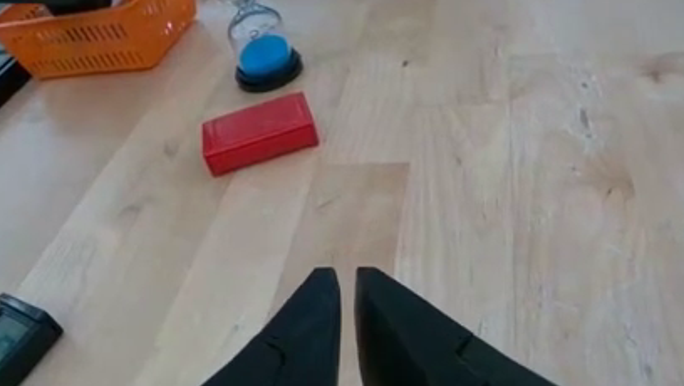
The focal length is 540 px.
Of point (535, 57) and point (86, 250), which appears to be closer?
point (86, 250)

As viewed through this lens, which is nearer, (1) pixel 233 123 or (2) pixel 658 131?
(2) pixel 658 131

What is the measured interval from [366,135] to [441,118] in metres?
0.040

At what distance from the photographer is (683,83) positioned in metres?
0.272

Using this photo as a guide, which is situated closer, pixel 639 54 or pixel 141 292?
pixel 141 292

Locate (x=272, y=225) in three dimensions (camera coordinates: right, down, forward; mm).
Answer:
(-34, 15, 257)

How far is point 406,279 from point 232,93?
0.196m

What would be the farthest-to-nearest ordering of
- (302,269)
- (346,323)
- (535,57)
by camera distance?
(535,57), (302,269), (346,323)

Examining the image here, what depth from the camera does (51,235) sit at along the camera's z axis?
0.938 ft

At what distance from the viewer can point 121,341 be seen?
0.223 metres

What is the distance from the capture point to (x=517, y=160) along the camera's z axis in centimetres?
25.7

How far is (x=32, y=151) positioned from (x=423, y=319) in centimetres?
36.1

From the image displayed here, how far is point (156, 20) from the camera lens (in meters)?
0.402

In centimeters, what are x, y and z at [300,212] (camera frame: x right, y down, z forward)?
(-2.0, 0.9, 26.0)

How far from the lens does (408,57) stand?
34.1 centimetres

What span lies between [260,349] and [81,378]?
0.595ft

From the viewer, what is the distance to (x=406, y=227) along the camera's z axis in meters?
0.239

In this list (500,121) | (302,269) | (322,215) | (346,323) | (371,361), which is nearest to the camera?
(371,361)

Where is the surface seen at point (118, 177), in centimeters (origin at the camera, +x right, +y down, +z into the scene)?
(-13.4, -1.0, 31.3)

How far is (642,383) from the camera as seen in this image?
0.571ft

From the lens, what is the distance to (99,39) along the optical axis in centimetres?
38.9

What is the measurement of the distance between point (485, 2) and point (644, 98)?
0.456 ft

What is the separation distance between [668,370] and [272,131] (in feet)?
0.645
